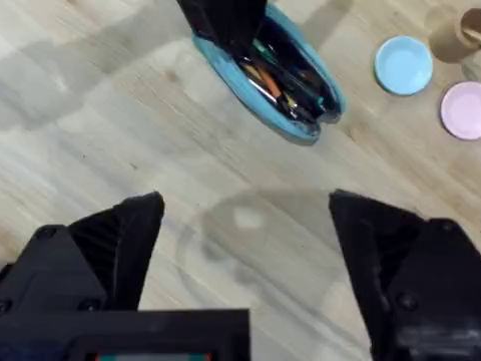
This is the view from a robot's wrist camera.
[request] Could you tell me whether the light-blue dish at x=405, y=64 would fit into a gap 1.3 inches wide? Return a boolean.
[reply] false
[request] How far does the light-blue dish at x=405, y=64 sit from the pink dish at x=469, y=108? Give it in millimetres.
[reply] approximately 109 millimetres
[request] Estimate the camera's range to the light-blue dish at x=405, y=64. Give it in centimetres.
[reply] approximately 50.1 centimetres
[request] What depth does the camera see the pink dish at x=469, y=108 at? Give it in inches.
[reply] approximately 19.9 inches
